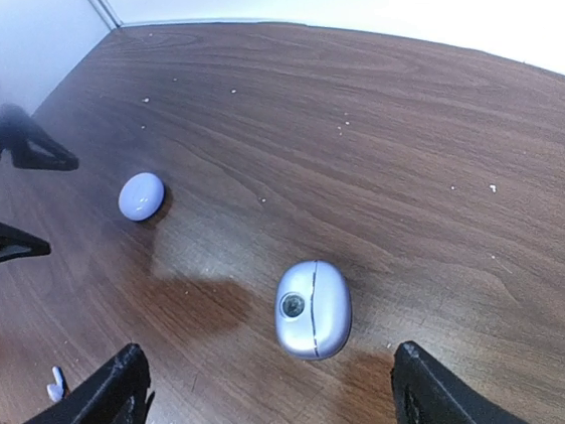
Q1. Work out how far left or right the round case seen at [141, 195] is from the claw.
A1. Estimate: 4.6 inches left.

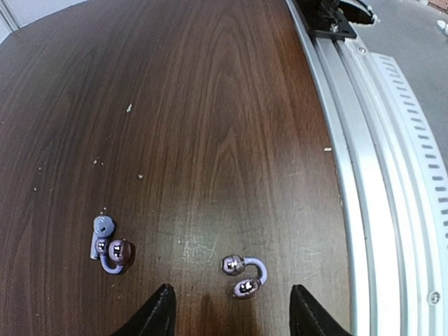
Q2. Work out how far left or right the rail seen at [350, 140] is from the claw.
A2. Estimate: 4.0 inches right.

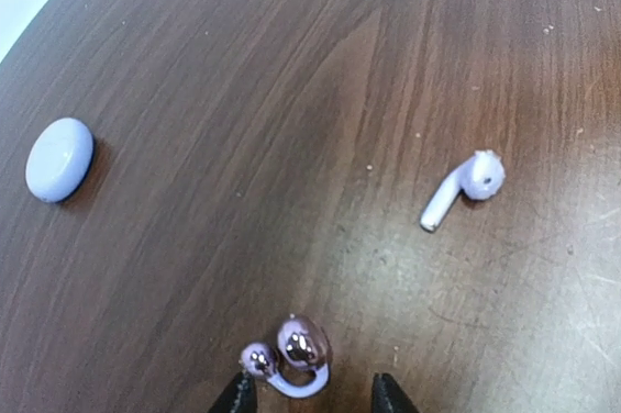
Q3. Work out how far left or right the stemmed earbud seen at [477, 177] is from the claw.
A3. Estimate: 2.1 inches right.

